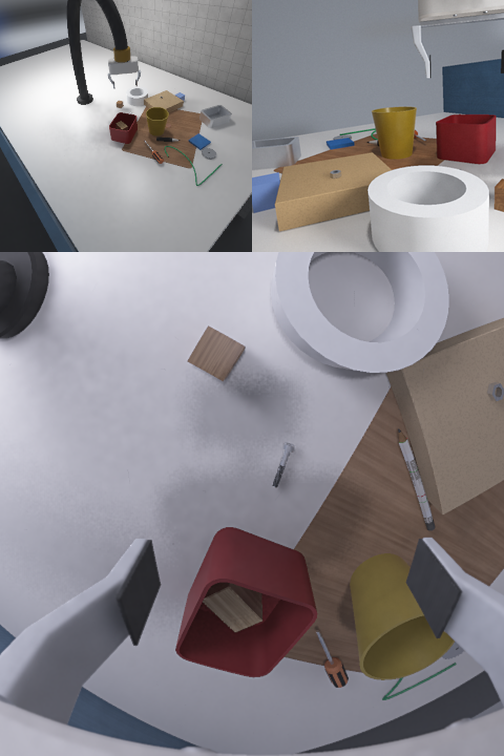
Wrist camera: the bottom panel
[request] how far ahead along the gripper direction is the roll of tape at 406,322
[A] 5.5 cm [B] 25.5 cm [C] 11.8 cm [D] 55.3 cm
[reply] [C]
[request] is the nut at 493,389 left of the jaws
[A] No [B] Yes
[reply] [A]
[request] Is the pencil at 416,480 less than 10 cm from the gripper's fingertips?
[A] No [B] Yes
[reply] [A]
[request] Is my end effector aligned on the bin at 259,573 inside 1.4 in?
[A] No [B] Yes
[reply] [A]
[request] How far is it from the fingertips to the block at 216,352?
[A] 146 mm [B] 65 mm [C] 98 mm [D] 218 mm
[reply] [A]
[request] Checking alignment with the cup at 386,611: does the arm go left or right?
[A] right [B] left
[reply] [A]
